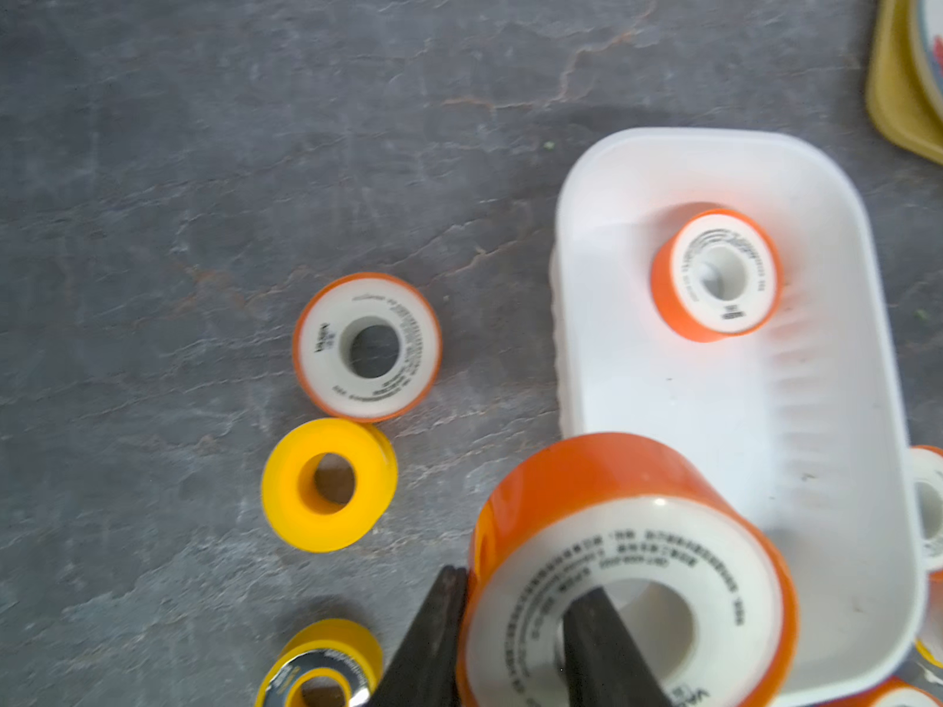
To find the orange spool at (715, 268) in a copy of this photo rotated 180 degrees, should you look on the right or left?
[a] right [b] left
b

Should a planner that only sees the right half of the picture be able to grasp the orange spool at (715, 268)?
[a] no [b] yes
b

